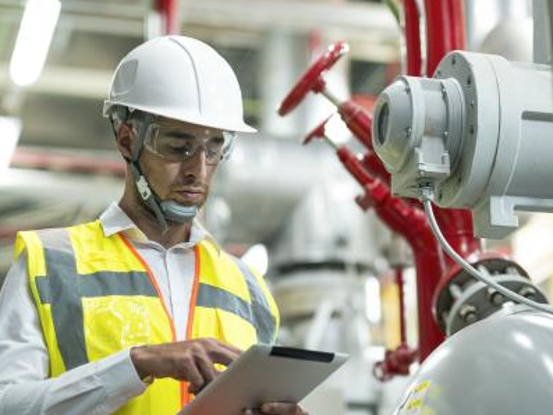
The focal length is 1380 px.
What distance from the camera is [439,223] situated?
342 centimetres

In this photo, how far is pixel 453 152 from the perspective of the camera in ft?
7.48

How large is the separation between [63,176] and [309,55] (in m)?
1.90

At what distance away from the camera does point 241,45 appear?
28.5 feet

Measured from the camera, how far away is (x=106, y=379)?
7.43 ft

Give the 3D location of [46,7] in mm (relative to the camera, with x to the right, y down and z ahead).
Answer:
(-1049, -913, 6393)

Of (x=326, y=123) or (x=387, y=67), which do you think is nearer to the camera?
(x=326, y=123)

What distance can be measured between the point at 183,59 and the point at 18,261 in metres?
0.54

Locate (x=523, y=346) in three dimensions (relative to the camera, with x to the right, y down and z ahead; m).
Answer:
(0.39, 0.22, 2.15)

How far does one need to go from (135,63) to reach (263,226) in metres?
4.45

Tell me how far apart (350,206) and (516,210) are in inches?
175

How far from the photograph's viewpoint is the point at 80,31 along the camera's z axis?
9126 mm

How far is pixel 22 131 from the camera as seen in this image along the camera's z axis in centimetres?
992

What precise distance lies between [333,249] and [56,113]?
378 cm

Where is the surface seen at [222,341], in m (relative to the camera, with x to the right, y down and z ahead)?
(-0.09, 0.22, 2.25)

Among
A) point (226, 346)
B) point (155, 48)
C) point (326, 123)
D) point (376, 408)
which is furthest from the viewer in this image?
point (376, 408)

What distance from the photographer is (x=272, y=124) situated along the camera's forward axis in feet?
23.5

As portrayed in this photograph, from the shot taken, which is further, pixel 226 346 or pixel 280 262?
pixel 280 262

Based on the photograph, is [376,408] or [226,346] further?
[376,408]

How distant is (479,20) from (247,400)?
1532 mm

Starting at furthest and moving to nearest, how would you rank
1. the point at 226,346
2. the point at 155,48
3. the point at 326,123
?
the point at 326,123 → the point at 155,48 → the point at 226,346

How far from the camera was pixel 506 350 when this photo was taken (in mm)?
2159

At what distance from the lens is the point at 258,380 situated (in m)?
2.12
